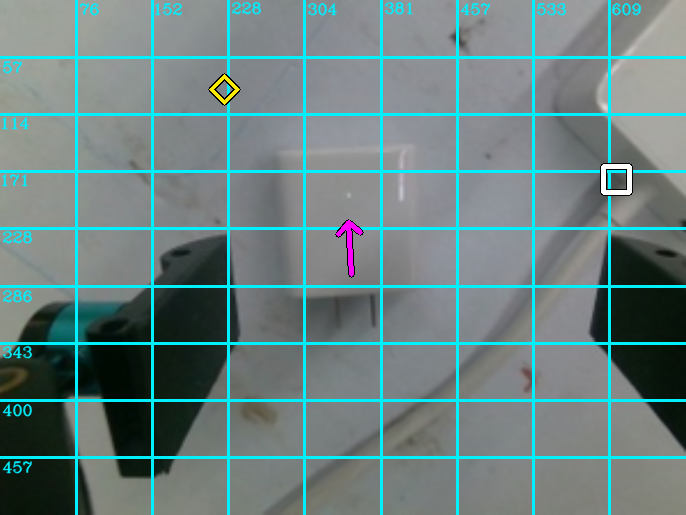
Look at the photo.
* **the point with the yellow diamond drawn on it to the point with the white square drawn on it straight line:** 14.8 cm
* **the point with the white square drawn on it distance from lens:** 16.8 cm
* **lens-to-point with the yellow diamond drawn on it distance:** 16.8 cm
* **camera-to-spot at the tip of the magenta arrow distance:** 14.9 cm
